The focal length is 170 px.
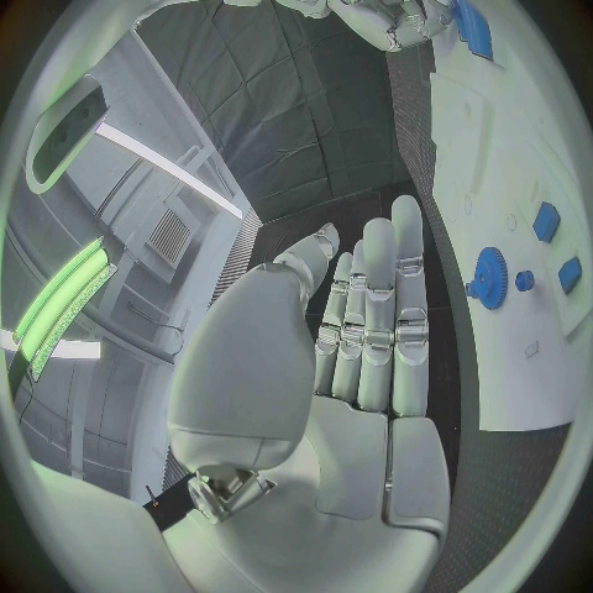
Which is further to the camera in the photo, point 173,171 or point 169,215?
point 169,215

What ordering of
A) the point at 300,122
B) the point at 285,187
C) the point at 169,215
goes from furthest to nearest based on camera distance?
1. the point at 169,215
2. the point at 285,187
3. the point at 300,122

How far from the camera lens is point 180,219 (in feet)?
5.238

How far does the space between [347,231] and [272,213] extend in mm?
651

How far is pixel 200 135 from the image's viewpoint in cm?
174.0

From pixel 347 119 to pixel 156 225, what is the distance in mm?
1905

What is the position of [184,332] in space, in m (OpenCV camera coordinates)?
(-1.160, 0.284, 1.456)

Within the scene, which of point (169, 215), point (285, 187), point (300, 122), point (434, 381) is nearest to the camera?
point (434, 381)

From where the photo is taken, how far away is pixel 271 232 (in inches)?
48.41

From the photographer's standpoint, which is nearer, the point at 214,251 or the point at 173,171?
the point at 173,171

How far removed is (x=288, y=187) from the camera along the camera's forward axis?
42.90 inches

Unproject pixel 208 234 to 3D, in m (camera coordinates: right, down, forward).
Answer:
(-1.220, -0.685, 1.997)

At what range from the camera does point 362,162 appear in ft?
2.825

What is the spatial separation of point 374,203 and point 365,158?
0.230 m

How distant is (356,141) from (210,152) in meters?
1.818

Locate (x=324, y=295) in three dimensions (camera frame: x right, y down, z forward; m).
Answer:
(0.122, -0.008, 0.809)

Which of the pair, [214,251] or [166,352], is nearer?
[166,352]

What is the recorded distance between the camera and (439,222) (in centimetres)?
28.0

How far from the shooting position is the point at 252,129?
0.834m

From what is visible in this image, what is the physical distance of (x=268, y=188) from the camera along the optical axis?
1.123 metres

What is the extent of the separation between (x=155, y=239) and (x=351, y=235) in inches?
75.26

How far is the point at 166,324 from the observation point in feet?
5.436

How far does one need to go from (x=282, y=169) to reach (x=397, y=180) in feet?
2.492
